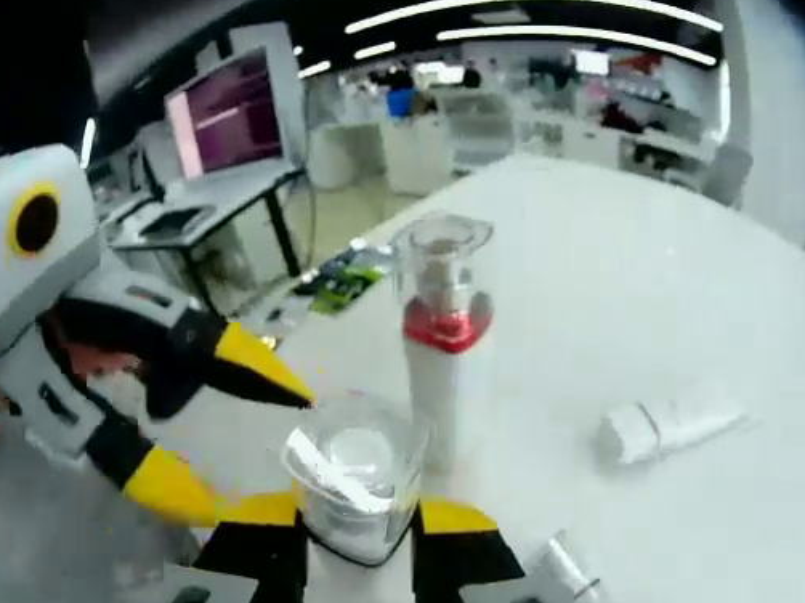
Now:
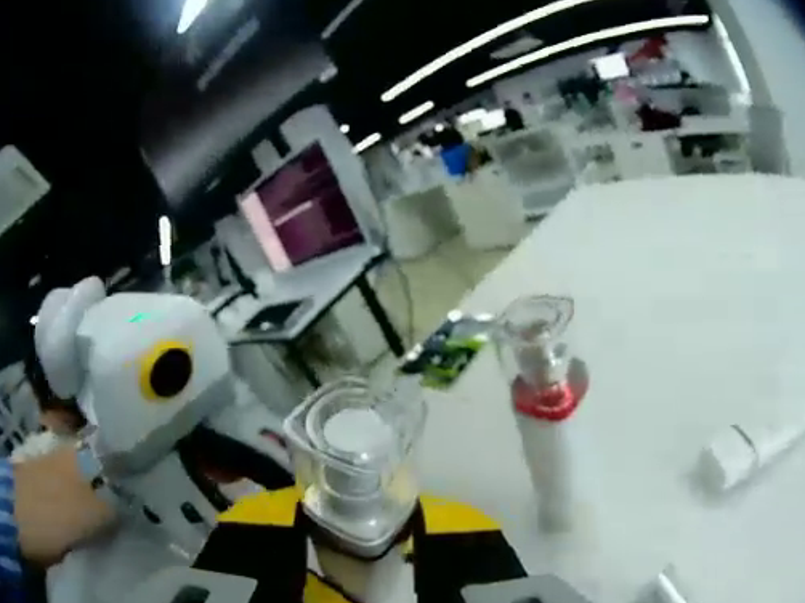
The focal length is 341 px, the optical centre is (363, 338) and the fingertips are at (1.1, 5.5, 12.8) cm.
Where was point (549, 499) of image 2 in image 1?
[434, 438]
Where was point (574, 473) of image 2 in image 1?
[466, 414]
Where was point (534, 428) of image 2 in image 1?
[425, 358]
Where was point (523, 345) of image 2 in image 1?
[427, 260]
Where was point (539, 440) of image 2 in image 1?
[429, 371]
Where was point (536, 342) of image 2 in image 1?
[441, 258]
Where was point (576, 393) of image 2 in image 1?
[477, 327]
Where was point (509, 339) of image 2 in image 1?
[411, 252]
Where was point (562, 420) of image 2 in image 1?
[457, 354]
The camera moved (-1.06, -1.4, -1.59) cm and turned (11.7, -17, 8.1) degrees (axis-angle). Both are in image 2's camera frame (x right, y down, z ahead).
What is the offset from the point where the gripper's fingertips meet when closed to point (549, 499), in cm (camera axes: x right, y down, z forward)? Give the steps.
Match in image 1: (434, 438)
Lens distortion: too large to triangulate
Depth by eye ≈ 18.0 cm
Right of the camera ≈ 12.1 cm
Down from the camera ≈ 10.5 cm
Offset = (right, down, depth) - fingertips = (12.1, 10.5, 18.0) - (1.1, 5.5, 12.8) = (11.0, 5.0, 5.2) cm
Would closing now pinch that exact spot? no
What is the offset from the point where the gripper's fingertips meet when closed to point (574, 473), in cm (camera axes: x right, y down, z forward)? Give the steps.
Match in image 1: (466, 414)
Lens distortion: too large to triangulate
Depth by eye ≈ 15.7 cm
Right of the camera ≈ 12.1 cm
Down from the camera ≈ 7.8 cm
Offset = (right, down, depth) - fingertips = (12.1, 7.8, 15.7) - (1.1, 5.5, 12.8) = (11.0, 2.3, 2.9) cm
Would closing now pinch that exact spot? no
